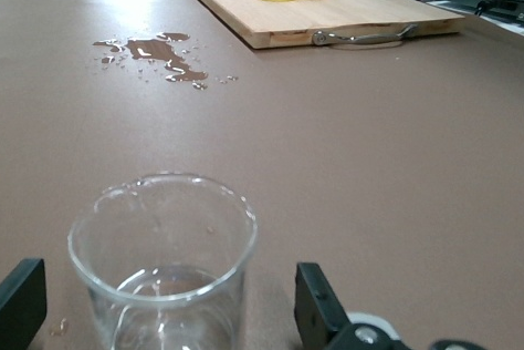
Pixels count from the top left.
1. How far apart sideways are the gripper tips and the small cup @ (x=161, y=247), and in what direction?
Left 0.007 metres
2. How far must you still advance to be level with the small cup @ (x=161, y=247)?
0.021 metres
